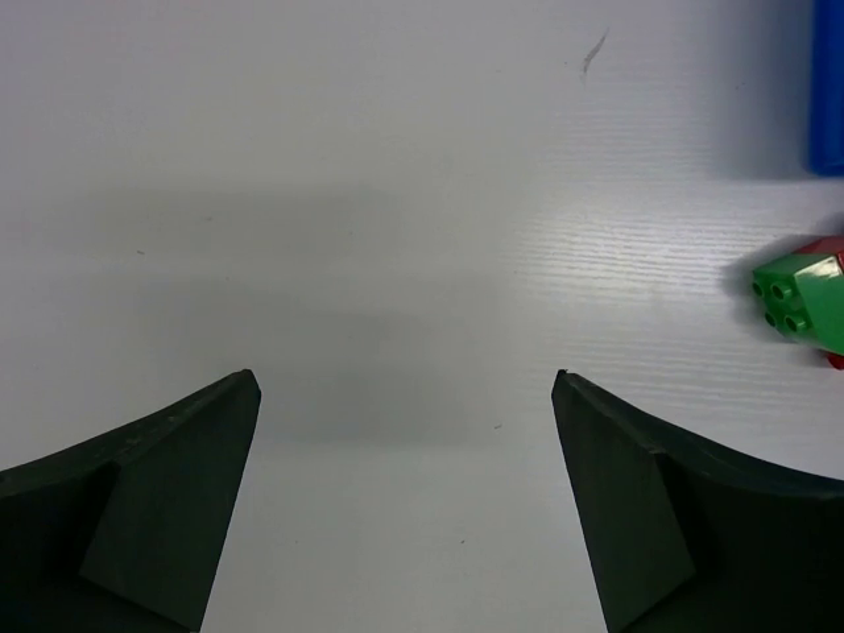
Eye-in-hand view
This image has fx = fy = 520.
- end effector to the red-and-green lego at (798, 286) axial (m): 0.069
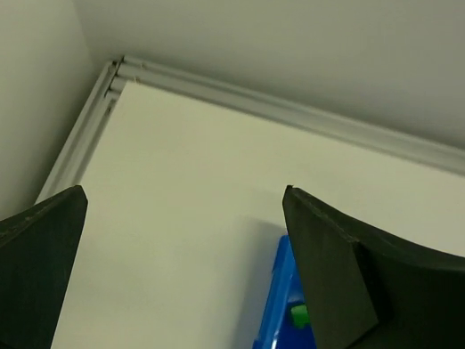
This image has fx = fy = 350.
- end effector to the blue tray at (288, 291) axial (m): 0.039
